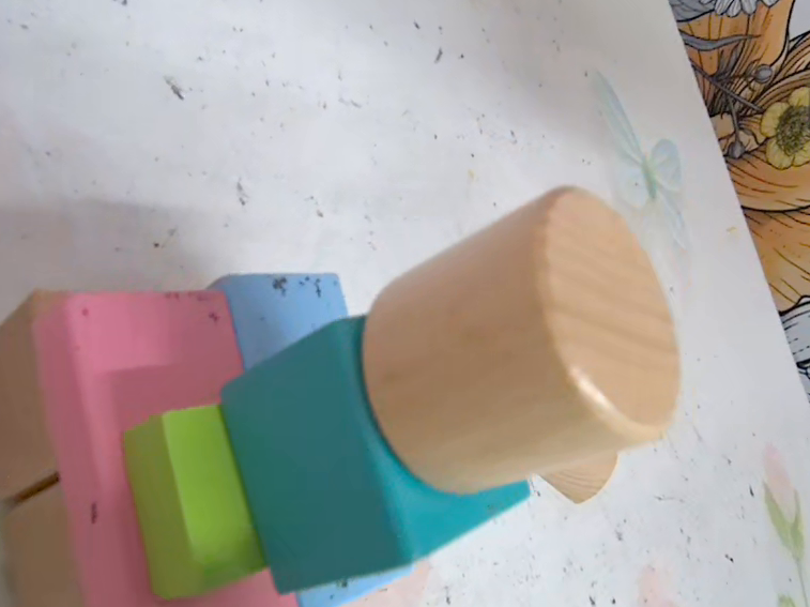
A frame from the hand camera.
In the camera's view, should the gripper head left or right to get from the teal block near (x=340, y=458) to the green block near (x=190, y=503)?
left
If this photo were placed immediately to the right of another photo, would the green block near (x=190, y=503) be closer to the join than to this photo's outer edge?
yes
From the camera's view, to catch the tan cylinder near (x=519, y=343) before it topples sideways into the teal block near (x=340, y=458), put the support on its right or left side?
left
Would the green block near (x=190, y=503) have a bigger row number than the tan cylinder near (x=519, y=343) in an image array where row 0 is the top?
yes
